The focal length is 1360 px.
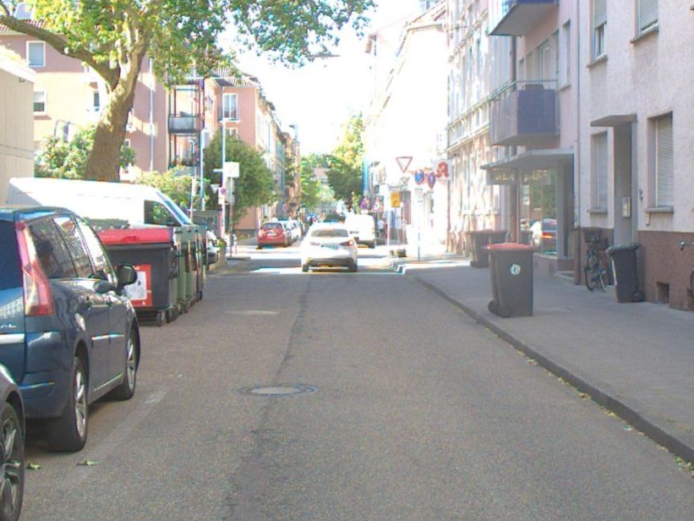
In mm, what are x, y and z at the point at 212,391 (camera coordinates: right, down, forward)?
(-1212, 1124, 12346)

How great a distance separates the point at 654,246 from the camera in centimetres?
2207

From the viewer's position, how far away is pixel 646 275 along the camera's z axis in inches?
893

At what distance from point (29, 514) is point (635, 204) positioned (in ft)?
56.3

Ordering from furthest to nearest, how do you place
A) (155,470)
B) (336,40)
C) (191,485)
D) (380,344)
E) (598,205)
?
1. (336,40)
2. (598,205)
3. (380,344)
4. (155,470)
5. (191,485)

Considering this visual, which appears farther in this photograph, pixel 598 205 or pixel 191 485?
pixel 598 205

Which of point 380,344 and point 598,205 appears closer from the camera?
point 380,344

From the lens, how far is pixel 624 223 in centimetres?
2443

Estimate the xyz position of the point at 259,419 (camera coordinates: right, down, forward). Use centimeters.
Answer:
(-68, 118, 1062)

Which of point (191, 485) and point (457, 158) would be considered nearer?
point (191, 485)

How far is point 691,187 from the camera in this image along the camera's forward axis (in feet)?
64.9

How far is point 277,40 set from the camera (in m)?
56.1

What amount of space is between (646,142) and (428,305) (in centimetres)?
503

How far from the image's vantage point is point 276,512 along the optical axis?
7200 mm

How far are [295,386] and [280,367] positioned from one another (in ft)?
5.19

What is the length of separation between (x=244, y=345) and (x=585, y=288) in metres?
10.4

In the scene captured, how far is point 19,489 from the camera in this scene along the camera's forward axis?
23.3 ft

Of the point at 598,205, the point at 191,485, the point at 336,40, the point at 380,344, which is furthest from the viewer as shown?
the point at 336,40

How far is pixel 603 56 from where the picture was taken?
25477mm

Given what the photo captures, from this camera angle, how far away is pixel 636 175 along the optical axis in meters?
22.9

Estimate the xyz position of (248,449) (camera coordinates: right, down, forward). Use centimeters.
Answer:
(-66, 122, 927)

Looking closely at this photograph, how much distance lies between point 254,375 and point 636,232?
36.9 feet

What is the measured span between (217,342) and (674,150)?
7.91 metres
